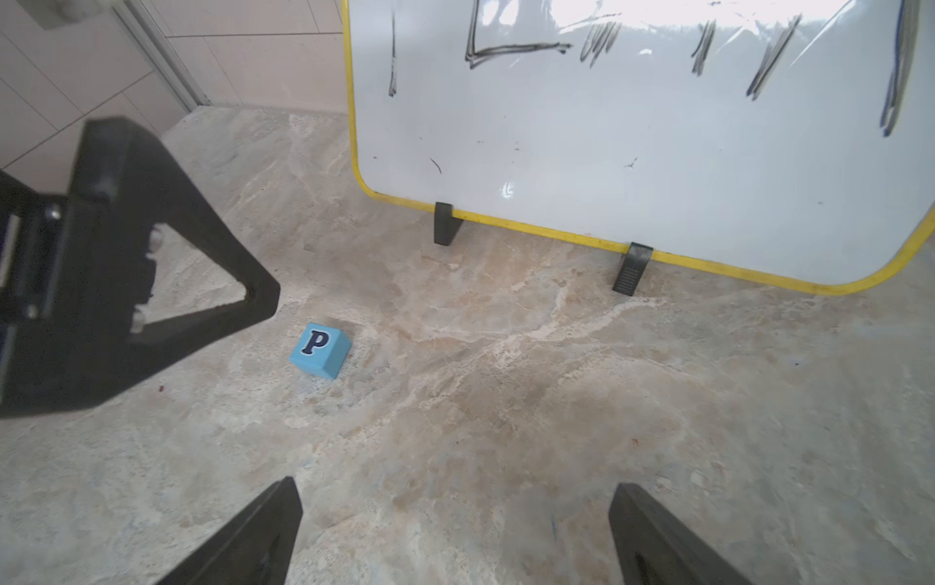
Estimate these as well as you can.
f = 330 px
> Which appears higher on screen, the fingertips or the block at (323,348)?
The block at (323,348)
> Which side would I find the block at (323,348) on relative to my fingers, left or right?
Left
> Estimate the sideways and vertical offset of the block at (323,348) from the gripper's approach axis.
92 mm left / 36 mm down
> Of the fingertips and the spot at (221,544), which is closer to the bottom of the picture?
The spot at (221,544)
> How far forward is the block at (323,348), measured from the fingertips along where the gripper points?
Approx. 126 mm
